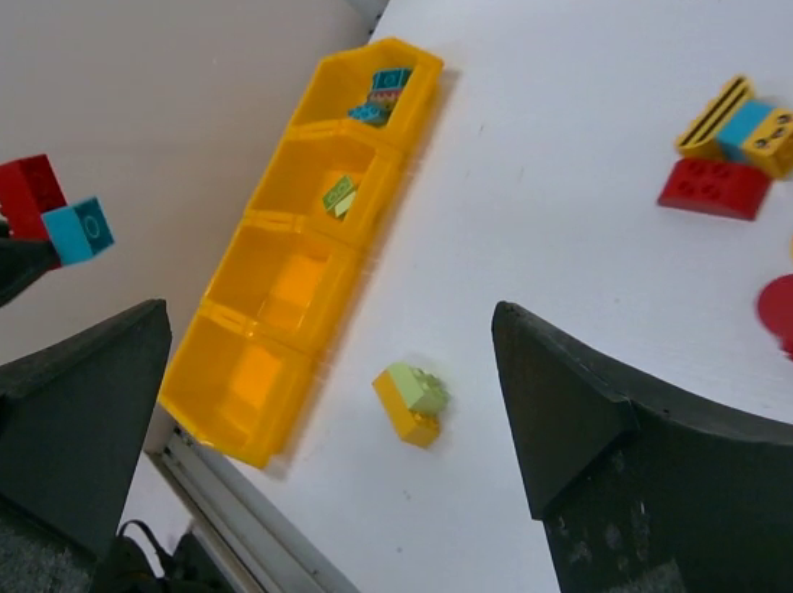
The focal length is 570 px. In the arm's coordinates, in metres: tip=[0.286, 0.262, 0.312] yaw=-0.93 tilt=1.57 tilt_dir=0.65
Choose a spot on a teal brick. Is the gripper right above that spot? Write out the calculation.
Teal brick: at (78, 230)
Where the gripper would land: (713, 523)
Offset right in the image: about -0.179 m
Offset up in the image: about 0.123 m
Image right, in the arm's axes = (cos(yaw), sin(yaw)) = (cos(-0.93), sin(-0.93)) = (0.598, -0.802)
Image up, in the arm's axes = (-sin(yaw), cos(yaw)) = (0.802, 0.598)
Move = offset right * image right + offset up * image up = -0.179 * (0.598, -0.802) + 0.123 * (0.802, 0.598) = (-0.008, 0.217) m
Goal = tip + move = (0.286, 0.262) + (-0.008, 0.217) = (0.278, 0.479) m
Length of the move = sqrt((-0.008)^2 + 0.217^2) = 0.217 m
Lined up (within 0.02 m)? 0.217 >= 0.02, so no
